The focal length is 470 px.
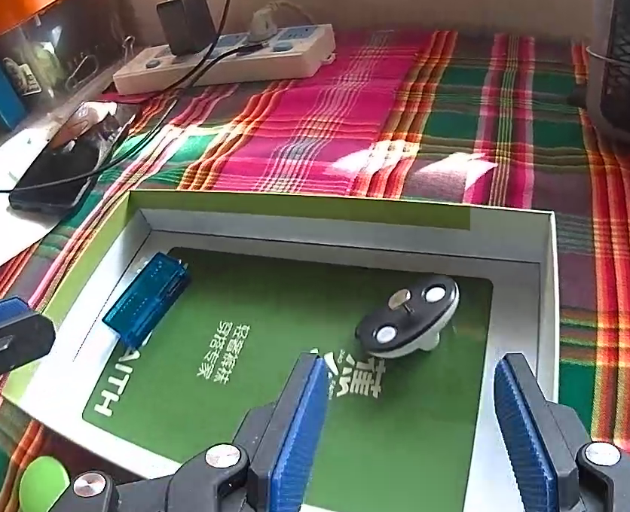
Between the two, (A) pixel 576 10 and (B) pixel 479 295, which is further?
(A) pixel 576 10

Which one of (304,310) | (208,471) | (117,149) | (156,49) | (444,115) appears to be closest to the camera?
(208,471)

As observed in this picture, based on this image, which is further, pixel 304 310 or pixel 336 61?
pixel 336 61

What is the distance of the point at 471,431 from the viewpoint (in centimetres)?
16.5

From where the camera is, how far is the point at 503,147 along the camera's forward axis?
0.915 feet

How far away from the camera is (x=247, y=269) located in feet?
0.824

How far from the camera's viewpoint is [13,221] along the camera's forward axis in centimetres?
32.4

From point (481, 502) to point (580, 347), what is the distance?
8.2 cm

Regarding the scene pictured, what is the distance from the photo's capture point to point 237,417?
0.637ft

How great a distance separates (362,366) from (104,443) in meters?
0.133

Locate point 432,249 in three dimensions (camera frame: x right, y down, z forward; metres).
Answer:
(0.057, -0.003, 0.220)

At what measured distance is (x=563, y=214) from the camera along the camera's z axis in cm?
22.9

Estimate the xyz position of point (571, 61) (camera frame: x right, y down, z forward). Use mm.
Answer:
(223, -178, 344)

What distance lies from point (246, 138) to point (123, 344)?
0.606 feet

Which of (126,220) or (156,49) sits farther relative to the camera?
(156,49)

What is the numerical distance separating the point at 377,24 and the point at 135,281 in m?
0.380

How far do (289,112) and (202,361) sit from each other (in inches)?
8.68

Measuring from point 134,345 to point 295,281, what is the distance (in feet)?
0.308

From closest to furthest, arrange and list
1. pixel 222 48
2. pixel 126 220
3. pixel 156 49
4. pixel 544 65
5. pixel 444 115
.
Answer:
pixel 126 220, pixel 444 115, pixel 544 65, pixel 222 48, pixel 156 49

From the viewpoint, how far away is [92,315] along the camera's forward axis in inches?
9.84

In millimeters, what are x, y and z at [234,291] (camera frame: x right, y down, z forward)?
(-43, 18, 243)

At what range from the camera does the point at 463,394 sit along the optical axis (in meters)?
0.176

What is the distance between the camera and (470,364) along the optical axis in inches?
7.24
